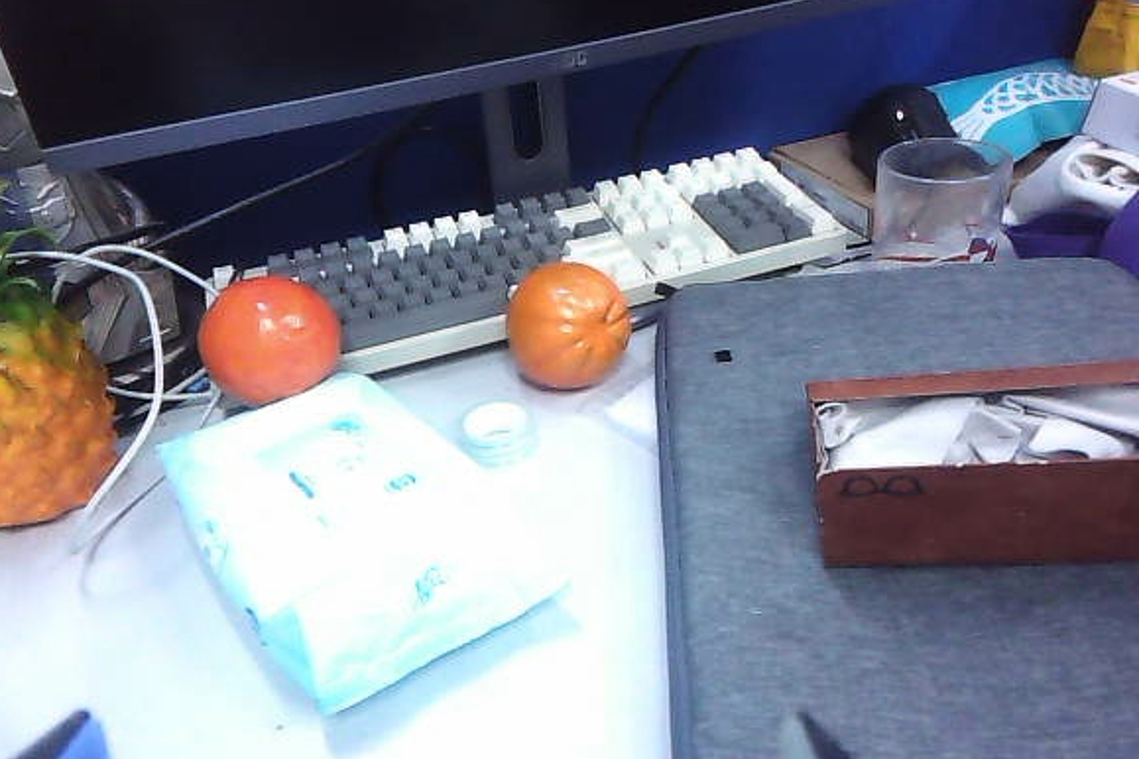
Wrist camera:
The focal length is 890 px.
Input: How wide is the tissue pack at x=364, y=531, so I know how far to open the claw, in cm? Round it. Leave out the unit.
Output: 13
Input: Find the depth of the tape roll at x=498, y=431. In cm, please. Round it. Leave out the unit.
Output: 50
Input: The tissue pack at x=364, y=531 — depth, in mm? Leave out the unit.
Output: 396
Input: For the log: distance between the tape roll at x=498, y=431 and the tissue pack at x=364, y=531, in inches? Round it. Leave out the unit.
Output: 5
